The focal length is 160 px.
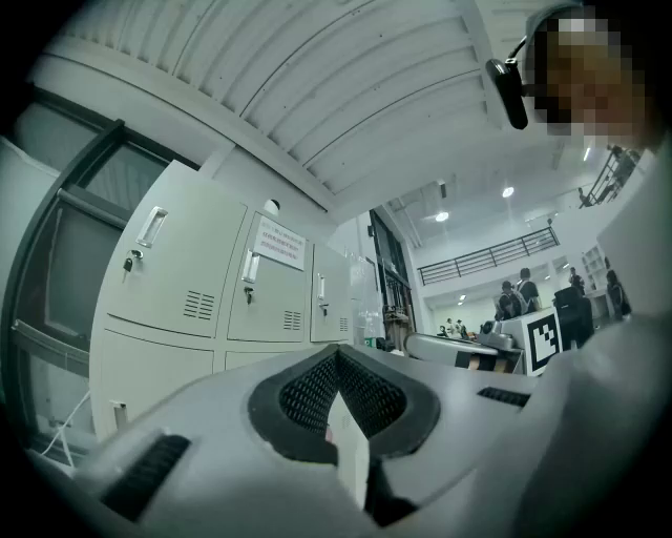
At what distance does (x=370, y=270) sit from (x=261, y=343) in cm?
97.4

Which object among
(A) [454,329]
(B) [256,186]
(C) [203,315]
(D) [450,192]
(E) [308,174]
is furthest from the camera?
(A) [454,329]

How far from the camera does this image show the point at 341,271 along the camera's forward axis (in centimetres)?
83.6

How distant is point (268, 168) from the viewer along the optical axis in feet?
3.925

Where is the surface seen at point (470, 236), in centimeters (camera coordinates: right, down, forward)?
(453.5, -98.7, 437.0)

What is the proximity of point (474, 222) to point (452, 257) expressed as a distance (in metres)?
1.502

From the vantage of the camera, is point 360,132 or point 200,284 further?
point 360,132

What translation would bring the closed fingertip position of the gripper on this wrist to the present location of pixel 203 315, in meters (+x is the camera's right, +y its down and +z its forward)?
(-0.331, 0.067, 0.200)

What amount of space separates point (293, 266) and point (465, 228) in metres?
6.156

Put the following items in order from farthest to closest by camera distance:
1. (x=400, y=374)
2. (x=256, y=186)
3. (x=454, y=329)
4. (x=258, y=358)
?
(x=454, y=329)
(x=256, y=186)
(x=258, y=358)
(x=400, y=374)

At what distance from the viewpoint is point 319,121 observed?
3.317 feet

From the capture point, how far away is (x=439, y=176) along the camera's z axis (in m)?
1.169

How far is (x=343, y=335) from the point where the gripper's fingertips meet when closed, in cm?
65.8

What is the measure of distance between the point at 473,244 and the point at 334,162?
213.96 inches

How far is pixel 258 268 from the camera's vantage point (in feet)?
1.549

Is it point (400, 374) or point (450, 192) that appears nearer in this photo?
point (400, 374)

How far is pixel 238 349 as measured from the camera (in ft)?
1.168

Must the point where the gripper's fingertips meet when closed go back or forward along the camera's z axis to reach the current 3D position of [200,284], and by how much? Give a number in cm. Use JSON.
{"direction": "forward", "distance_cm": 21.2}

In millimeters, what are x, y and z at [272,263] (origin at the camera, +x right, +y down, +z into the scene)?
(-218, -10, 519)

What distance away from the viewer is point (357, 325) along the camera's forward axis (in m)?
0.878

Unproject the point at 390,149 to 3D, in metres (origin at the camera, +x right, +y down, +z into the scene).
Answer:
(0.489, -1.063, 1.217)

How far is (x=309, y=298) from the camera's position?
605 mm

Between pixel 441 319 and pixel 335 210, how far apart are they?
5.165m

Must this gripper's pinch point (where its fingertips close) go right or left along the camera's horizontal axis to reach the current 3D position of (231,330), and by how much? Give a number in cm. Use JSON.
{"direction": "left", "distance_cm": 28.4}

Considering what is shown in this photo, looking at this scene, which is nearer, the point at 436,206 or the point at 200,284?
the point at 200,284

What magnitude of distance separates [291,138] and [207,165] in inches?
29.25

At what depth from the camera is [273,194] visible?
1197 mm
